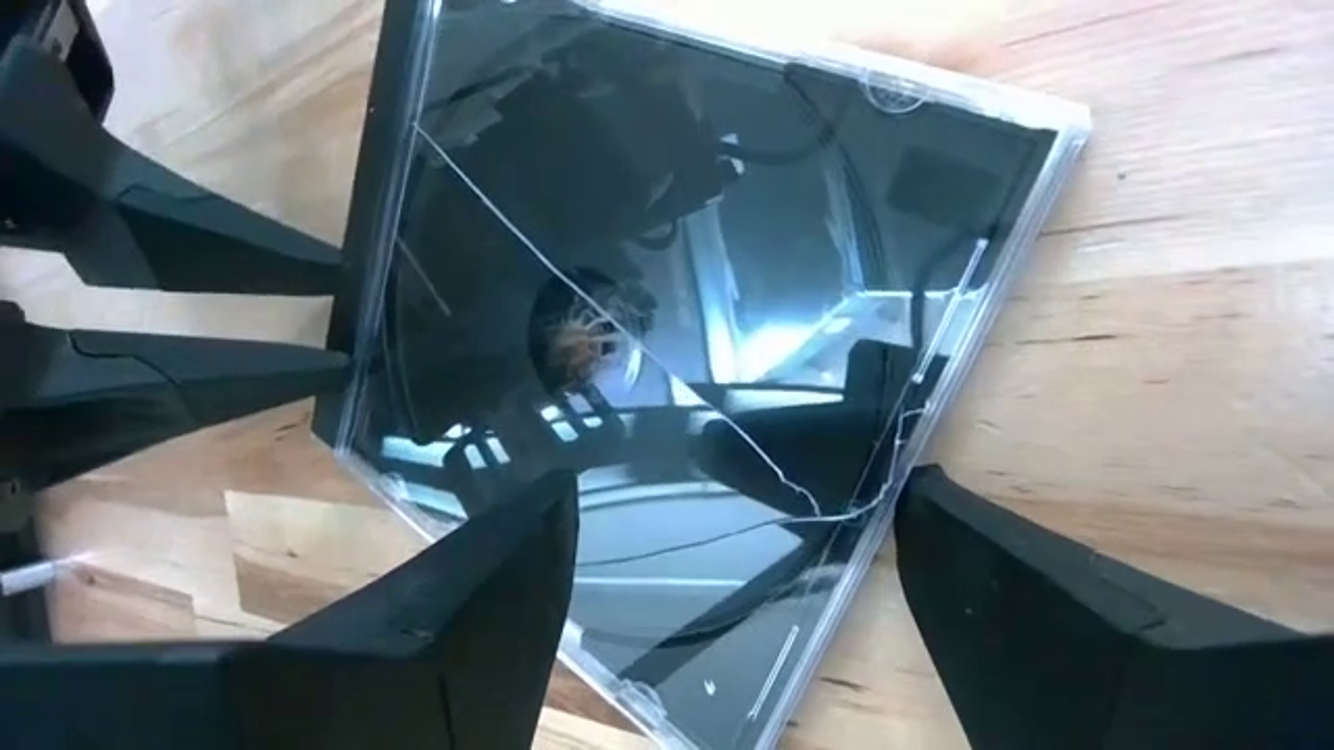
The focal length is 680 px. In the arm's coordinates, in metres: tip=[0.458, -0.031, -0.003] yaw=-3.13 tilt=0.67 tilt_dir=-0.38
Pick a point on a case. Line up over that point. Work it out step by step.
Case: at (693, 230)
Where the gripper would land: (743, 489)
Offset right in the image ≈ -0.011 m
Offset up in the image ≈ 0.042 m
Image right, in the arm's axes = (cos(yaw), sin(yaw)) = (cos(-3.13), sin(-3.13)) = (-1.000, -0.012)
Image up, in the arm's axes = (-sin(yaw), cos(yaw)) = (0.012, -1.000)
Move = offset right * image right + offset up * image up = -0.011 * (-1.000, -0.012) + 0.042 * (0.012, -1.000) = (0.012, -0.042) m
Target = tip + move = (0.458, -0.031) + (0.012, -0.042) = (0.470, -0.073) m
Length of the move = sqrt(0.012^2 + (-0.042)^2) = 0.044 m
Lined up before moving (within 0.02 m)? 0.044 >= 0.02, so no
